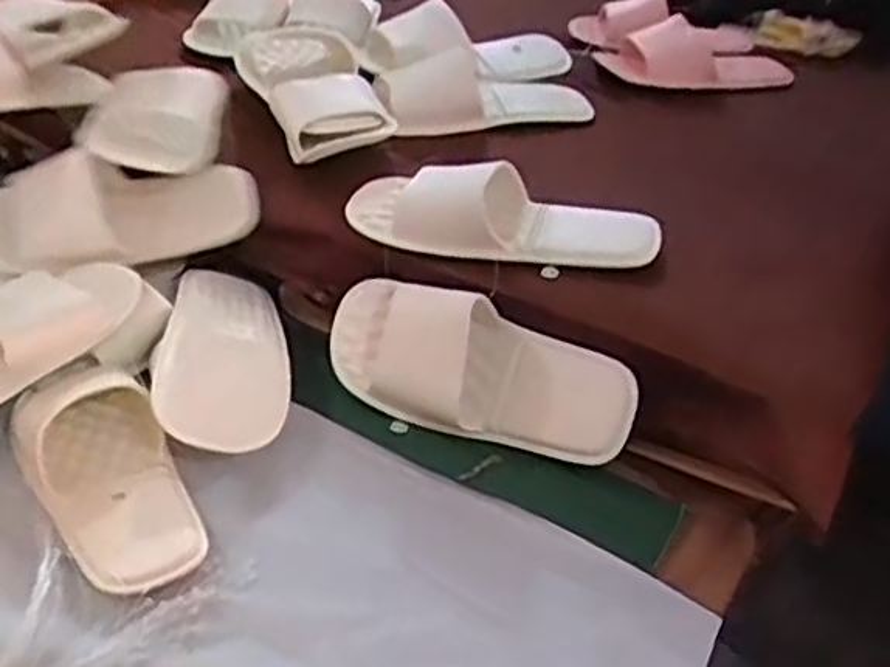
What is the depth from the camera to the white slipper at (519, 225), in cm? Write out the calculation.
Edges: (346, 203), (661, 227)
Actual size across the line of sight ≈ 25.4 cm
Apparent size = sqrt((661 - 346)^2 + (227 - 203)^2) = 316 px
Focal length ≈ 910 px
Depth = focal length * actual size / apparent size = 910 * 25.4 / 316 = 73.1 cm
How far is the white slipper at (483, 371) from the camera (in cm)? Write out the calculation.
Edges: (331, 333), (639, 405)
Actual size across the line of sight ≈ 24.4 cm
Apparent size = sqrt((639 - 331)^2 + (405 - 333)^2) = 316 px
Depth = focal length * actual size / apparent size = 910 * 24.4 / 316 = 70.3 cm
